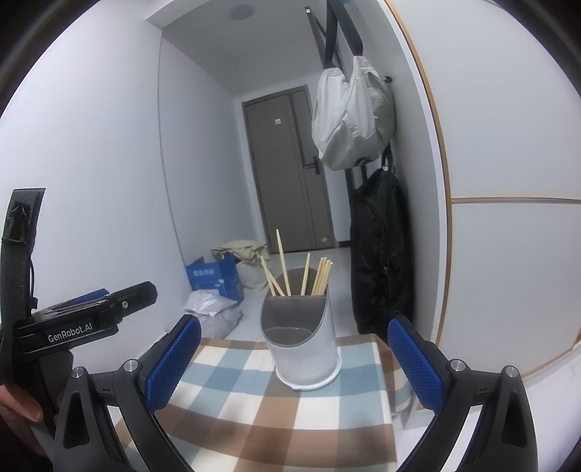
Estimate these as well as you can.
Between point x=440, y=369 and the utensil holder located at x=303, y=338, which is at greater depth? the utensil holder located at x=303, y=338
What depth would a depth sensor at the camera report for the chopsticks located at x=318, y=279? 32.1 centimeters
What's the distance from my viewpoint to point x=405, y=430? 45.7 centimeters
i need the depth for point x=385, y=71 36.0 centimeters
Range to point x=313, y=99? 206.4 centimeters
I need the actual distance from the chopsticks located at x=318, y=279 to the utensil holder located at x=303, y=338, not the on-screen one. 8.7 centimeters
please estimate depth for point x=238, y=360 39.3 centimeters
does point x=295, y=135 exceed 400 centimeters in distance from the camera no
